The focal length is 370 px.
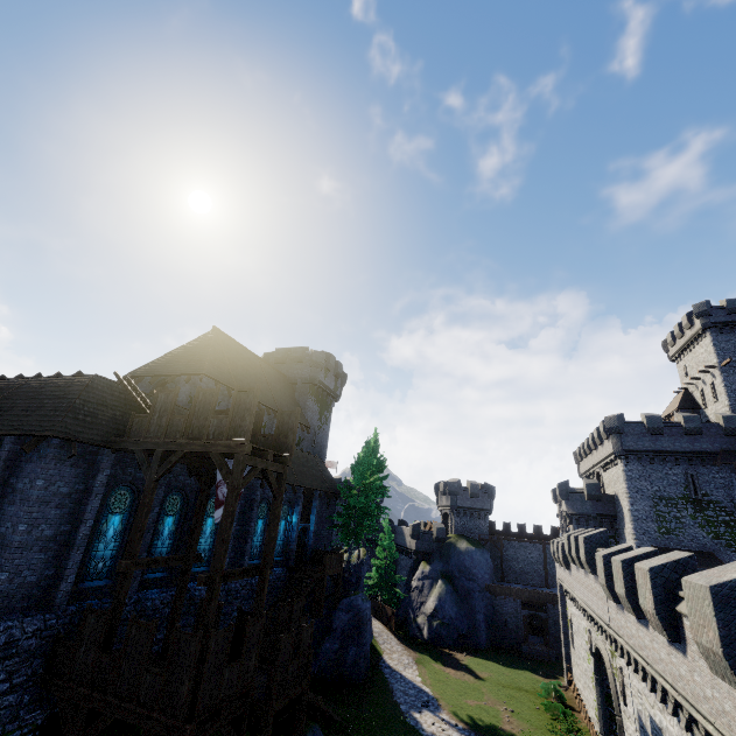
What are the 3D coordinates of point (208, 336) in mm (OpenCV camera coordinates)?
(-12681, -2449, 29590)

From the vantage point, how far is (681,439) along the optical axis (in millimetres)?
35264

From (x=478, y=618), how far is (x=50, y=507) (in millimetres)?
42265

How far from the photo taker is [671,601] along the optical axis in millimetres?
10501

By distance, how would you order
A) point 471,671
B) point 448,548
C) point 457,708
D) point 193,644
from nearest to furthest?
point 193,644, point 457,708, point 471,671, point 448,548

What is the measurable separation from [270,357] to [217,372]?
15.9 meters

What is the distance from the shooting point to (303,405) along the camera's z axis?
39.1 m

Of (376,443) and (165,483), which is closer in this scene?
(165,483)

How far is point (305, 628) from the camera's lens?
16.9m

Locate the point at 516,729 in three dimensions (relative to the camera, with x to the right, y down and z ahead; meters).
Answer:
(9.69, 23.77, 24.32)

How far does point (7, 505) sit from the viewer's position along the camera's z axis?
13.6 metres

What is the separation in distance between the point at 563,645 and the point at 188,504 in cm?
3428

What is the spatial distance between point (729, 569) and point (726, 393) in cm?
4517

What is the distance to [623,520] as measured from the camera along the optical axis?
36.6 m

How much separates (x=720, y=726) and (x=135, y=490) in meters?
20.7

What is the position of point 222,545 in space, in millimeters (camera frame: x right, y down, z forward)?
(-4841, 5885, 12332)

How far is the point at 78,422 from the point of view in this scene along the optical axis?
14807 mm

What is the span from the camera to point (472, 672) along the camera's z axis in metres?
32.8

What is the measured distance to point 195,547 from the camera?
52.6 ft

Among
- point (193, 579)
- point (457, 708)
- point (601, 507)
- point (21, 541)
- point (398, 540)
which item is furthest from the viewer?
point (398, 540)

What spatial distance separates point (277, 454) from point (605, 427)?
118ft

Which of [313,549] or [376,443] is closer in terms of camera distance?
[313,549]

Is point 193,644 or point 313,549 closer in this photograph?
point 193,644
